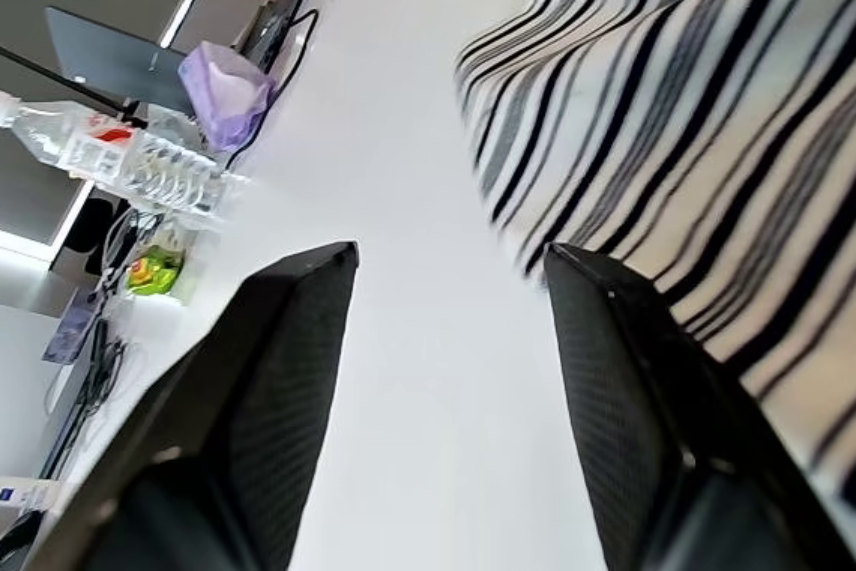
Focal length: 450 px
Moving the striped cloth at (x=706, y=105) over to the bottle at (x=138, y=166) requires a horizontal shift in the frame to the left.
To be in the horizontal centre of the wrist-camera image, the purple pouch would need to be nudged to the right.
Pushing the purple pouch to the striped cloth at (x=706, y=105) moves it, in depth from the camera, closer
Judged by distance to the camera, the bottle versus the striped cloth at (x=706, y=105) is farther.
